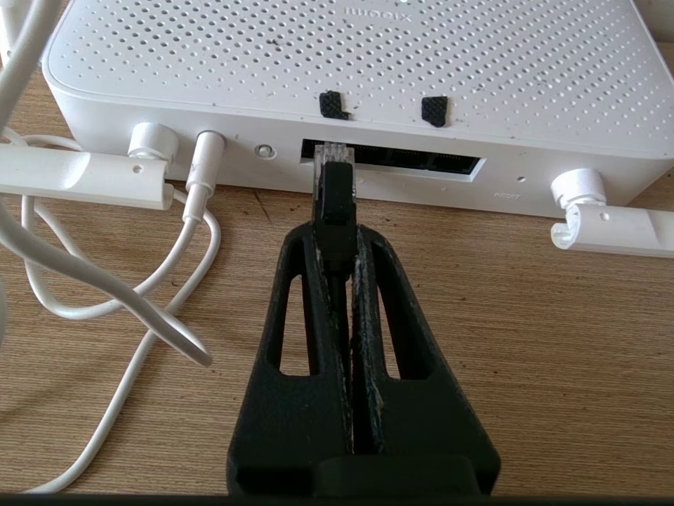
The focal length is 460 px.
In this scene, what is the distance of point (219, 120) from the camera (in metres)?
0.134

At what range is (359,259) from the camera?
11.4cm

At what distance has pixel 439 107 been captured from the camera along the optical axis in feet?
0.469

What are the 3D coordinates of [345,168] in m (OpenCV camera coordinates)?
(0.002, -0.023, 0.127)

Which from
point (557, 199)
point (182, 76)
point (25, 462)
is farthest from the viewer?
point (557, 199)

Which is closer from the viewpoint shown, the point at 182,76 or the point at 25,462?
the point at 25,462

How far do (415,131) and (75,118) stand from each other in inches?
4.13

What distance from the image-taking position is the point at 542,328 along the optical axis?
152 mm

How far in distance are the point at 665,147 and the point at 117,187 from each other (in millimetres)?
167

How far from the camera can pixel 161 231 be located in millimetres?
149

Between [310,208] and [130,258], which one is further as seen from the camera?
[310,208]

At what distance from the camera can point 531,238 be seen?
169 mm

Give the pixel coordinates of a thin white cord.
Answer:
(72,312)

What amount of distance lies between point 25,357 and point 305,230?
8.9cm

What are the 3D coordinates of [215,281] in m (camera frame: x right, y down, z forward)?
(-0.039, 0.009, 0.143)

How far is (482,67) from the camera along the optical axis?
155mm

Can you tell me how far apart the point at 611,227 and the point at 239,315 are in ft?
0.380

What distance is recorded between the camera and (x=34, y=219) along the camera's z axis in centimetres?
14.2
